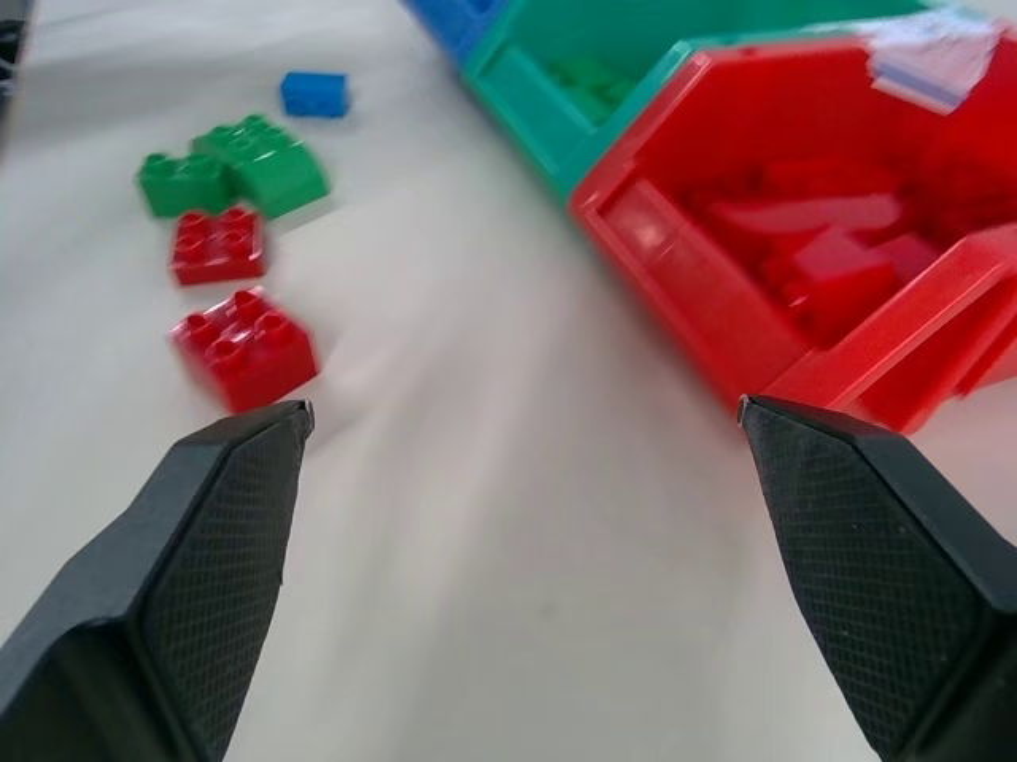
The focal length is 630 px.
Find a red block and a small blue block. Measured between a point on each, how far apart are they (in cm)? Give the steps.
Red block: at (245, 350), depth ≈ 18.3 cm
Small blue block: at (312, 94), depth ≈ 31.3 cm
Gap across the image ≈ 13.4 cm
Depth gap = 31.3 - 18.3 = 13.0 cm
Straight-line distance = √(gap across the image² + depth gap²) = √(13.4² + 13.0²) = 18.7 cm
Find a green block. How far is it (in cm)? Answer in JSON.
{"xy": [274, 170], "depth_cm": 26.1}
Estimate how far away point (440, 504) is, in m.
0.170
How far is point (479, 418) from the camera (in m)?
0.191
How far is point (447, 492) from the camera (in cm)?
17.3
